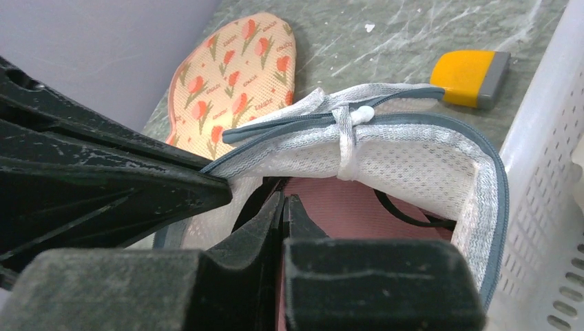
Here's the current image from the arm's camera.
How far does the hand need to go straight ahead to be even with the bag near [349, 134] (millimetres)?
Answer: 15 mm more.
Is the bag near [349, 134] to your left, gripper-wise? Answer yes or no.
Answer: No
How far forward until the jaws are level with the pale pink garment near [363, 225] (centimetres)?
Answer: About 1.6 cm, forward only.
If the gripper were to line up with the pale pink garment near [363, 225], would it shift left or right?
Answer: Right, as far as I can tell.
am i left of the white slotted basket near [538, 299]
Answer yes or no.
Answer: Yes
